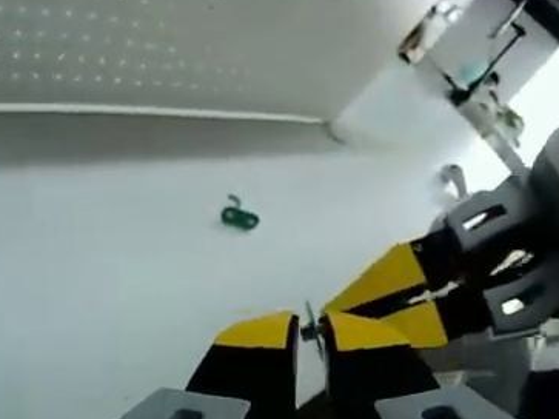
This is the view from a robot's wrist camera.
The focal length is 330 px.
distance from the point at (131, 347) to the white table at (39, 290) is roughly 9.1 centimetres
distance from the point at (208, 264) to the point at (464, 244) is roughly 25.3 centimetres
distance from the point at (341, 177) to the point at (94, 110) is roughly 39.9 centimetres
